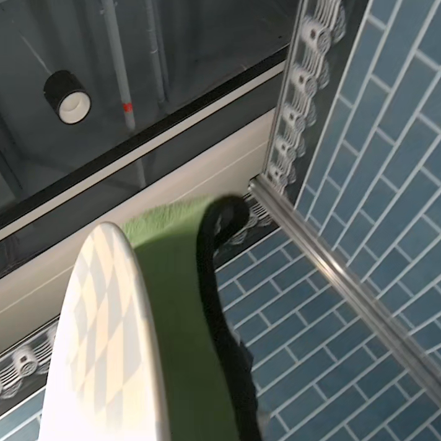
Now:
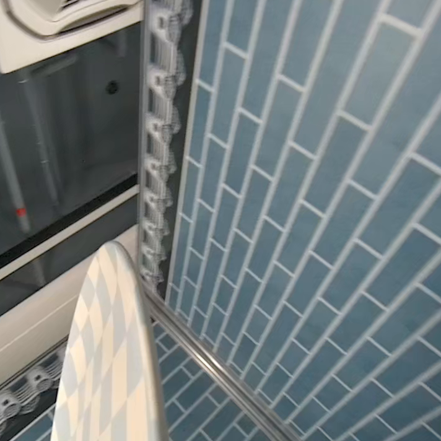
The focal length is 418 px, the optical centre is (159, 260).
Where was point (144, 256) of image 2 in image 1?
[277, 151]
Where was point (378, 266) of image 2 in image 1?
out of view
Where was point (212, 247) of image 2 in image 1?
[375, 139]
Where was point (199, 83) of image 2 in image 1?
out of view
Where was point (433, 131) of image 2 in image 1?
out of view
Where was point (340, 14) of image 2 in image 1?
out of view
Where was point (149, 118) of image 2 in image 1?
out of view
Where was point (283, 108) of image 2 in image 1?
out of view
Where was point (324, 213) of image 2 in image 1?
out of view
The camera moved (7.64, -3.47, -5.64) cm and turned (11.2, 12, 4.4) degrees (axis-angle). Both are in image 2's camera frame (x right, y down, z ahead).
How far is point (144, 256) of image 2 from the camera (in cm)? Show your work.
Same point in image 1: (277, 151)
Lens distortion: small, but non-square pixels can throw off triangulation
Estimated depth ≈ 93.4 cm
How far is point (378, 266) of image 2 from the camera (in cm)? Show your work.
Same point in image 1: out of view, so can't triangulate
Estimated depth ≈ 51.2 cm
